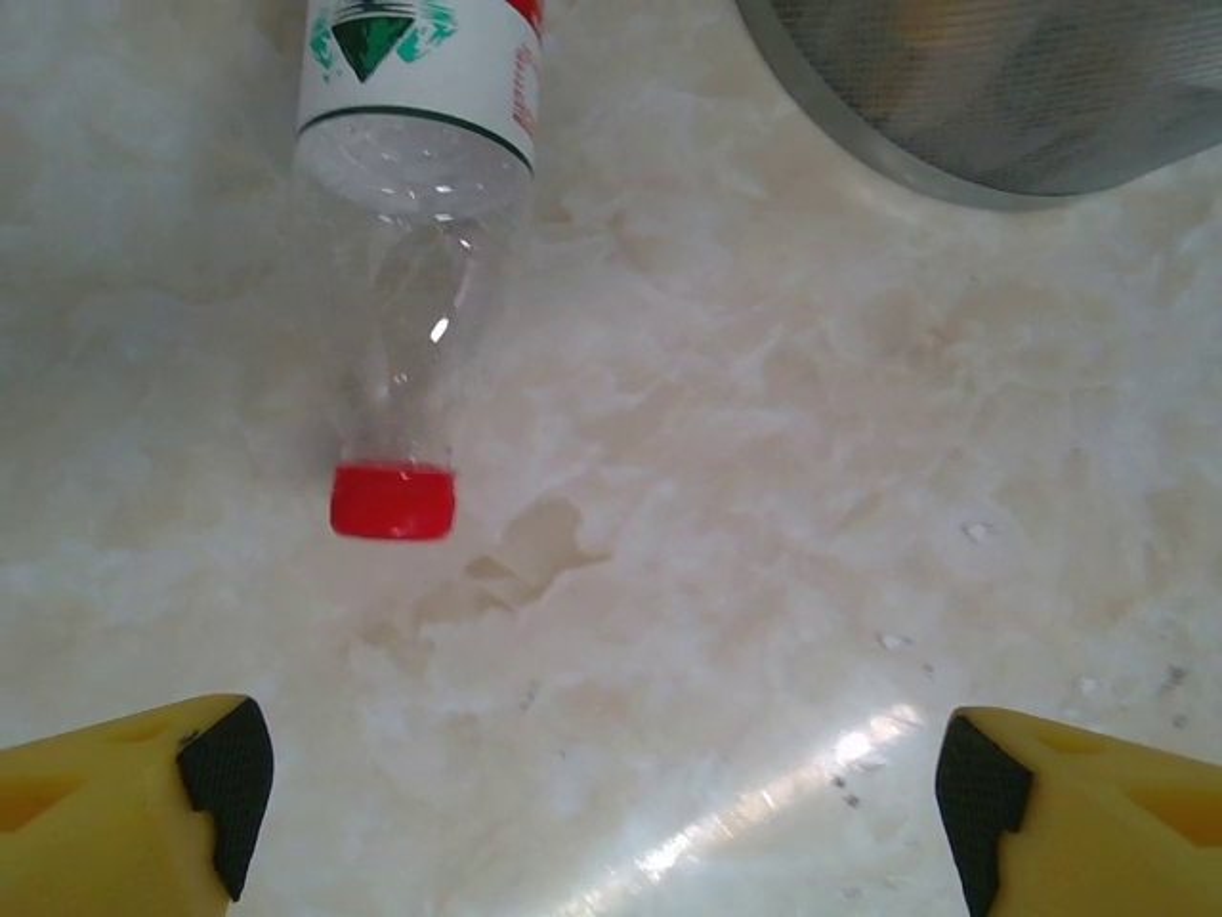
open gripper how much for the red cap at (388, 501)? Roughly is fine. Answer: 2 centimetres.
I need the length of the red cap at (388, 501). Roughly is fine. Answer: 3 centimetres.
Looking at this photo, what's the depth of the red cap at (388, 501)? Roughly is fine. Answer: 19 centimetres.
